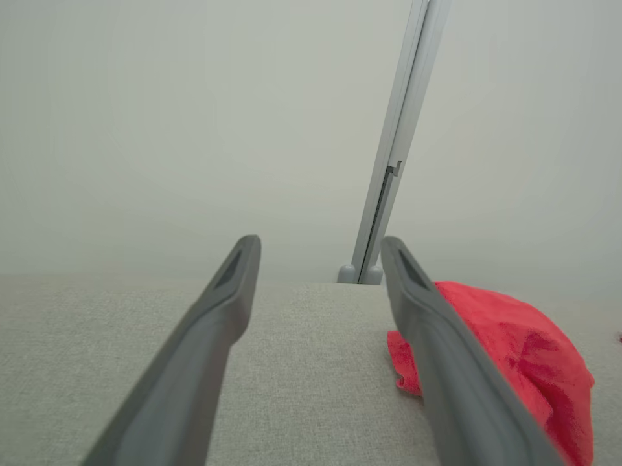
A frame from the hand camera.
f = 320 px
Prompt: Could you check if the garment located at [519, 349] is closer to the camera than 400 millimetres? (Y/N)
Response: Y.

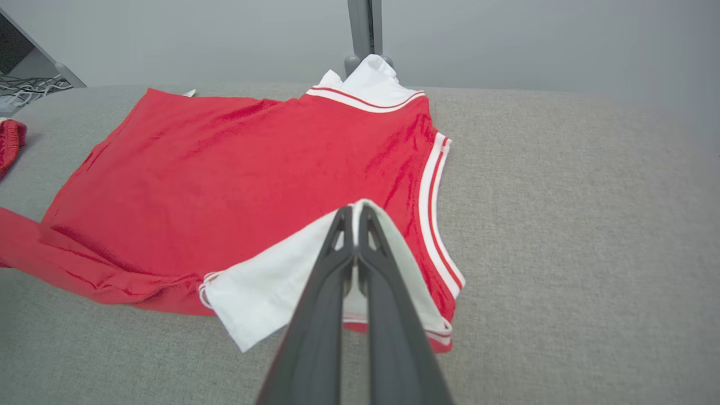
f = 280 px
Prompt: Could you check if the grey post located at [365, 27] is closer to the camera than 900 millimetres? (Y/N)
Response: Y.

